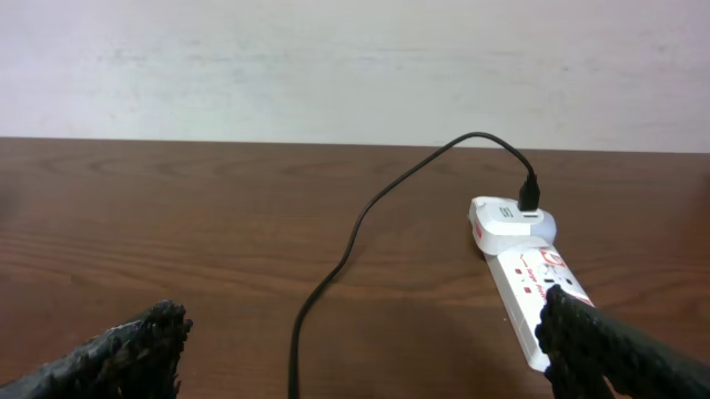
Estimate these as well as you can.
Q: What's the distance between the white socket near (521, 278) and the charger near (509, 225)?
A: About 1.9 inches.
Q: please estimate depth for the white socket near (521, 278)
A: About 12.1 inches.
Q: I want to know how far the surface at (355, 239) is from the camera.
A: About 15.6 inches.
Q: I'd like to know the distance between the surface at (154, 276) and the surface at (355, 239).
A: About 8.0 inches.
Q: How far into the scene is the surface at (563, 269), counting from the camera?
A: About 12.5 inches.
Q: From the camera, how far is the charger near (509, 225)?
A: About 12.8 inches.
Q: Which is closer to the camera if you compare the surface at (231, 147) and the surface at (219, 379)?
A: The surface at (219, 379).
Q: Which one is closer to the lens, the surface at (378, 53) or the surface at (318, 339), in this image?
A: The surface at (318, 339).
